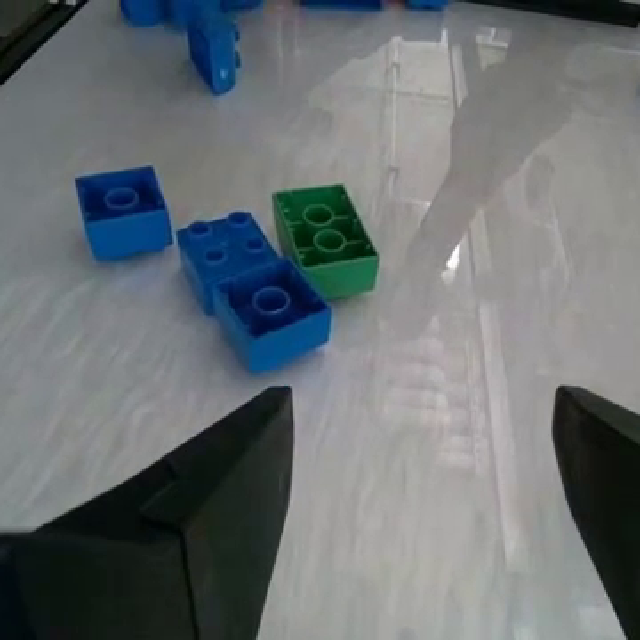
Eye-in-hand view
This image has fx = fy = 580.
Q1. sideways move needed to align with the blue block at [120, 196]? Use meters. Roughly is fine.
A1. left: 0.11 metres

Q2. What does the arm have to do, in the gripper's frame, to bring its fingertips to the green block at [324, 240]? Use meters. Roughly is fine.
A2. left: 0.03 metres, up: 0.00 metres, forward: 0.13 metres

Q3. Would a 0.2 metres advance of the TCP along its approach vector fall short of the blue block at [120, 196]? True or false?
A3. false

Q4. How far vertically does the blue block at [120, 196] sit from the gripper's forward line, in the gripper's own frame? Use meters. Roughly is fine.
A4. up: 0.02 metres

